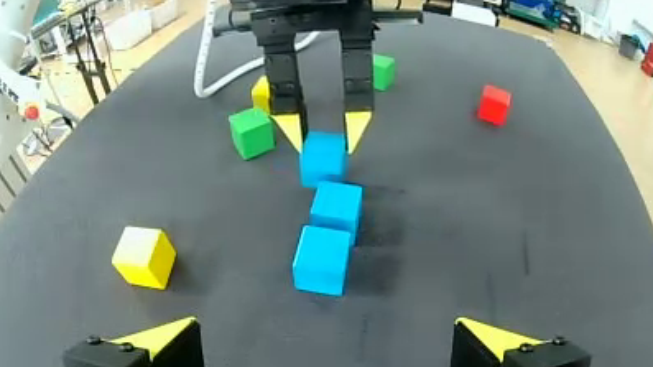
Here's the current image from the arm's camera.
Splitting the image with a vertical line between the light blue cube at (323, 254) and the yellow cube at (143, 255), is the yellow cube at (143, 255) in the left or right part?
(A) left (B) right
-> A
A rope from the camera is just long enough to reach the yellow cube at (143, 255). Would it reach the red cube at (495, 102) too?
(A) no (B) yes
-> A
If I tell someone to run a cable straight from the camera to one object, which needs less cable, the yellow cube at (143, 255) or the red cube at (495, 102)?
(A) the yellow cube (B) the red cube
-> A
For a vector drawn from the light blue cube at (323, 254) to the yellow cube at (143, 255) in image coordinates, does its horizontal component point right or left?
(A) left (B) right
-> A
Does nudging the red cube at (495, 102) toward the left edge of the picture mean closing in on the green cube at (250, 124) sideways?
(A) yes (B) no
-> A
